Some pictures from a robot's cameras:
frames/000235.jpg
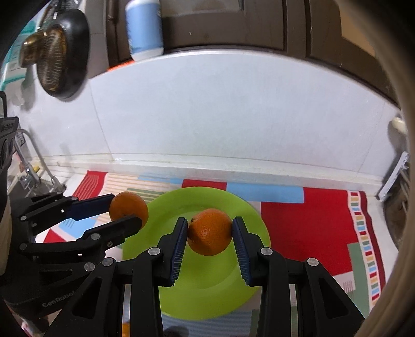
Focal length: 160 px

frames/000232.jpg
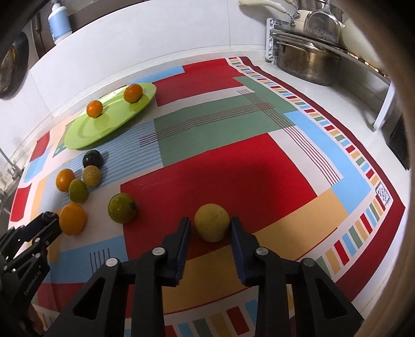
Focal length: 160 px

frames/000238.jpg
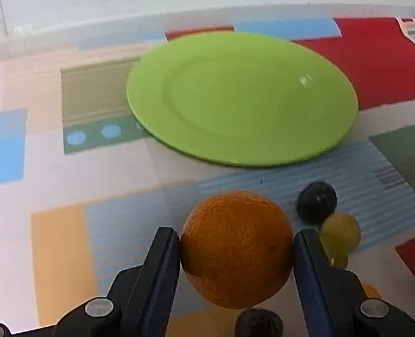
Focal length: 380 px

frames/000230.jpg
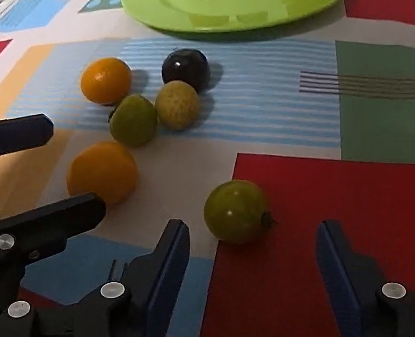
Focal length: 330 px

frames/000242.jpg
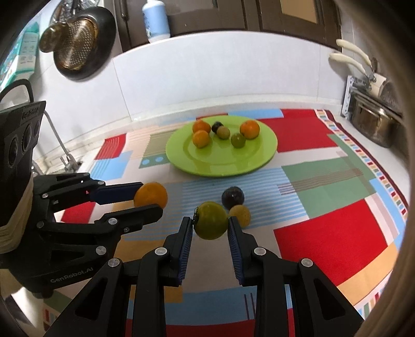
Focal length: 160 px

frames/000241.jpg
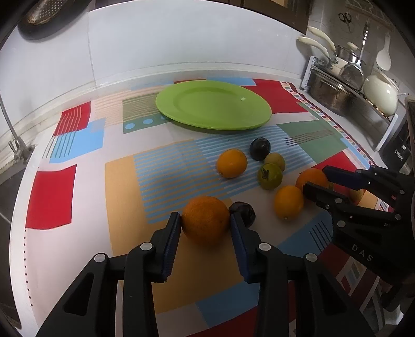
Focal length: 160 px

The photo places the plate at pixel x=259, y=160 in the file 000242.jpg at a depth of 25 centimeters.
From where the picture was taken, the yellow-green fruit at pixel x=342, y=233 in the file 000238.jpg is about 23 centimeters away.
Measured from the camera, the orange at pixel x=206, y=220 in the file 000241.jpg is 10 centimeters away.
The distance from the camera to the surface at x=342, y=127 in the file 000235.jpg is 20 centimeters.
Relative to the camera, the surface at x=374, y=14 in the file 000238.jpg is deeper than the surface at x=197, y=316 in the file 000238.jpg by 29 centimeters.
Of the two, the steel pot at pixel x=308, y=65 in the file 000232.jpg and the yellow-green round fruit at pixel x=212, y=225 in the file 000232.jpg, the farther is the steel pot.
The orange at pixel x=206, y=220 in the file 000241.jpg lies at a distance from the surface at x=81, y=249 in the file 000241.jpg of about 13 centimeters.
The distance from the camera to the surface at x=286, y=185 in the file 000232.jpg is 14 centimeters.
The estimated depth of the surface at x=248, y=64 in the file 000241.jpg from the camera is 41 centimeters.
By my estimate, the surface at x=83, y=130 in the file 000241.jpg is 23 centimeters from the camera.
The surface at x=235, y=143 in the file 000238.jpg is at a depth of 30 centimeters.
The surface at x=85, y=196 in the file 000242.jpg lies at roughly 12 centimeters from the camera.
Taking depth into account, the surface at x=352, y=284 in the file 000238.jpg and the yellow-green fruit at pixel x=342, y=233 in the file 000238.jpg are 15 centimeters apart.
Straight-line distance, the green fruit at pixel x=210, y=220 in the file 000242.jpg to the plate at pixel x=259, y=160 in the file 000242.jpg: 17 centimeters.
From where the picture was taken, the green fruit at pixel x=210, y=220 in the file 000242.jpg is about 11 centimeters away.
